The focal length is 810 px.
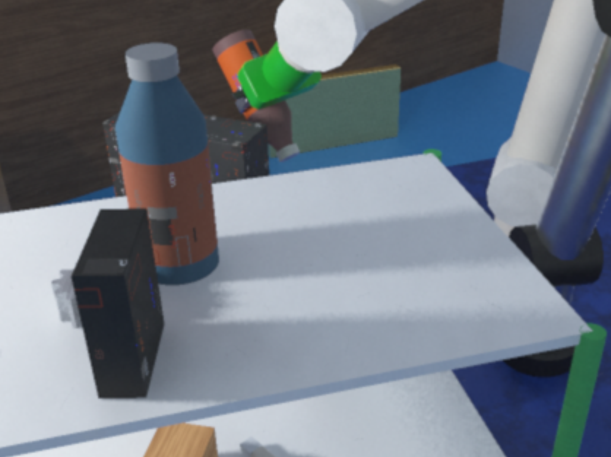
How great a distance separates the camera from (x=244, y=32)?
3.623 ft

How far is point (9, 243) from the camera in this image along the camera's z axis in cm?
58.7

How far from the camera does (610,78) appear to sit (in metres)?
0.746

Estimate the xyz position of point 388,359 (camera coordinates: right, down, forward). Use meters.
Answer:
(0.048, 0.077, 0.468)

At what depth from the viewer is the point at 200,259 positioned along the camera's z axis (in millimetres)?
535

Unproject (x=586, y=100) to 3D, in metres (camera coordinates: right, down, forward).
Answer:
(0.269, -0.123, 0.783)

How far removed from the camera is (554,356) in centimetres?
97.5

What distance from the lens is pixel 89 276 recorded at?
0.401 m

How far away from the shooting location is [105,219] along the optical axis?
44.6cm

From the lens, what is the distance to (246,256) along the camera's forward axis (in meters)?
0.565

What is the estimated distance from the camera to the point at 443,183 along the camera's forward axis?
0.650 m
